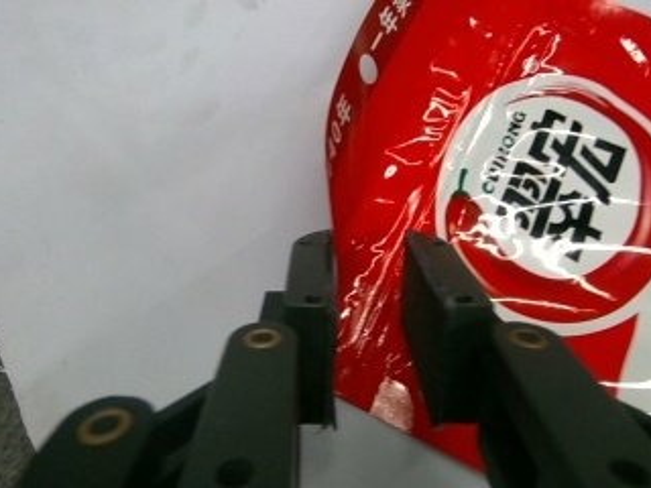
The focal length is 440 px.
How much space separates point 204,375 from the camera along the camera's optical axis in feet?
0.360

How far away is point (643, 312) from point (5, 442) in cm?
91.1

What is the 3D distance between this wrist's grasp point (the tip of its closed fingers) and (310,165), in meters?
0.039

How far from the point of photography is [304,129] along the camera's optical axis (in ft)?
0.455

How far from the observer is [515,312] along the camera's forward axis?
110 millimetres

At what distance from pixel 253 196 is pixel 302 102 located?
0.122 ft

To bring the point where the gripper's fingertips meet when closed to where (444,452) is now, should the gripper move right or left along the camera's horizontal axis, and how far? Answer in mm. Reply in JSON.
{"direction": "right", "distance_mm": 19}

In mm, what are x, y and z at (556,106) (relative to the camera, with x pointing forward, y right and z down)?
(133, 70, -41)

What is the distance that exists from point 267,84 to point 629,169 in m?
0.112

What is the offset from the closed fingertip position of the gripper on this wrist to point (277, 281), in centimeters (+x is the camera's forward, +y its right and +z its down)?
(0.5, -2.2, 0.3)

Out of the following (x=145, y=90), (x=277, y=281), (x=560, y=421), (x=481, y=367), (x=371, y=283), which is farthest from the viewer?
(x=145, y=90)

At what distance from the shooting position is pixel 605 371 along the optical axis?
103mm

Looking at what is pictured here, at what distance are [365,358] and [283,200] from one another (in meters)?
0.053

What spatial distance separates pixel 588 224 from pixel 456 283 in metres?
0.062

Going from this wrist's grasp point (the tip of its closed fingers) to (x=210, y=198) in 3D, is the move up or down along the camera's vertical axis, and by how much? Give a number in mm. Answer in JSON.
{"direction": "up", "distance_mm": 21}

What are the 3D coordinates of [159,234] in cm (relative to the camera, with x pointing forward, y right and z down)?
(12.5, -4.7, -0.3)

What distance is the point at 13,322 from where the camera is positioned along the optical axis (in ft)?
0.380

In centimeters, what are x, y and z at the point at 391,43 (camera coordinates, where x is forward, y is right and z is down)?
(13.0, 1.9, -5.9)

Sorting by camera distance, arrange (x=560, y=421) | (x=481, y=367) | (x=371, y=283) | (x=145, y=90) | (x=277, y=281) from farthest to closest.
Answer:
(x=145, y=90)
(x=277, y=281)
(x=371, y=283)
(x=481, y=367)
(x=560, y=421)

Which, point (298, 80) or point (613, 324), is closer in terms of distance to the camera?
point (613, 324)

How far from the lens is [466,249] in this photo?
0.379ft

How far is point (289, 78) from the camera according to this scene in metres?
0.147

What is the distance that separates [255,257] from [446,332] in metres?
0.064

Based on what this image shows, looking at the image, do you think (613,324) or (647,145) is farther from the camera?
(647,145)

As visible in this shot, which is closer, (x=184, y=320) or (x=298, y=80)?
(x=184, y=320)

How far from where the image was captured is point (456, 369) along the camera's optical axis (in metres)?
0.074

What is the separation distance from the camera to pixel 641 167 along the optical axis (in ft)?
0.406
